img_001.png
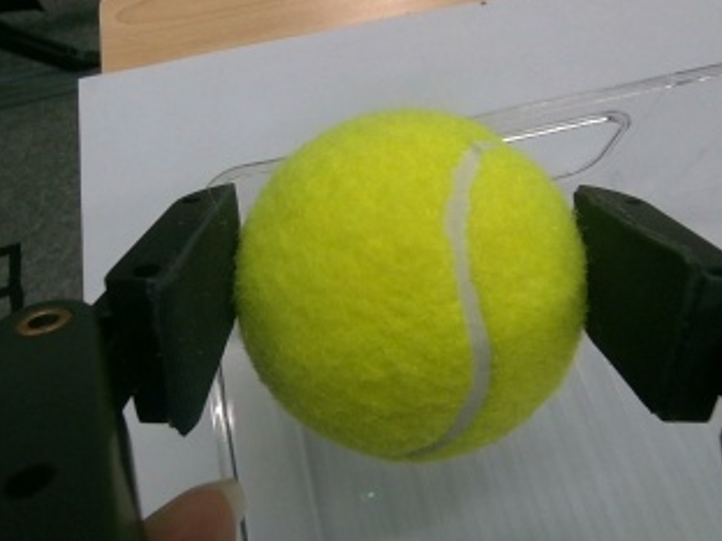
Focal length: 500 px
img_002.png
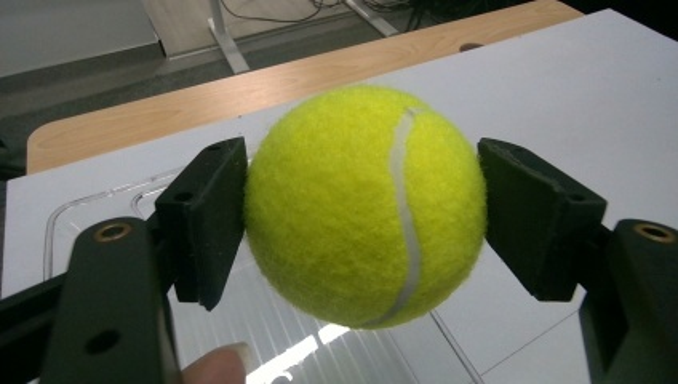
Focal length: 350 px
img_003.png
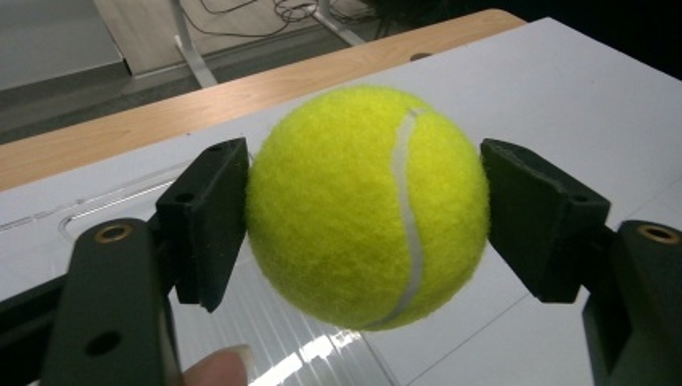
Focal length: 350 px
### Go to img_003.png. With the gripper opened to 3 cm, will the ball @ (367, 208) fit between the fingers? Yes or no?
no

